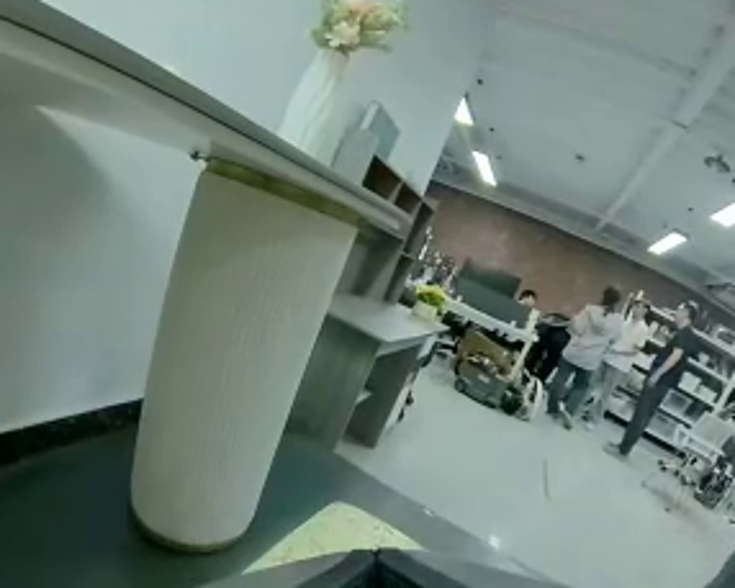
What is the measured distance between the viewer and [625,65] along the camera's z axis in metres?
2.42

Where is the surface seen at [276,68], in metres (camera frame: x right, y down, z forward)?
(-0.235, -0.601, 0.974)

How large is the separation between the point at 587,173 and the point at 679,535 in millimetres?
4123

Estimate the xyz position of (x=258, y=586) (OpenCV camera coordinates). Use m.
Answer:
(-0.025, 0.064, 0.069)

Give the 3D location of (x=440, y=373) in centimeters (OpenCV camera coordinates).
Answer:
(78.4, 83.8, 402.8)

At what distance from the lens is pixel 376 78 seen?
1.39 meters

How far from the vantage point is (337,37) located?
1.892ft

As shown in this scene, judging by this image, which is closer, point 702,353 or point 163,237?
point 163,237

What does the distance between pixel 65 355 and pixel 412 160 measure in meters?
1.71

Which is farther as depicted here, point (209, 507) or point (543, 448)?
point (543, 448)

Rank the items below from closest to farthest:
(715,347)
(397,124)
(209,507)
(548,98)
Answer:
(209,507)
(397,124)
(548,98)
(715,347)

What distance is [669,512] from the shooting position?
8.440 ft

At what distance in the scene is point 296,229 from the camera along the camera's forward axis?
1.854 feet

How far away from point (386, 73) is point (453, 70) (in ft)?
2.33

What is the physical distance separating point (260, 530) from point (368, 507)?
363mm

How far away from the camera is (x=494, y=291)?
13.002ft

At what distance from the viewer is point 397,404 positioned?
6.614ft

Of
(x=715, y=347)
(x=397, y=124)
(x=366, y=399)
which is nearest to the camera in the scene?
(x=397, y=124)

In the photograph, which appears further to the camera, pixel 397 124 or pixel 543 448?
pixel 543 448

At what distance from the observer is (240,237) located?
552 mm

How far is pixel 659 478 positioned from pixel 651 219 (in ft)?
11.15

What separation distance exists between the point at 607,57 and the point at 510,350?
2.75m

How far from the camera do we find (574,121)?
3607 mm
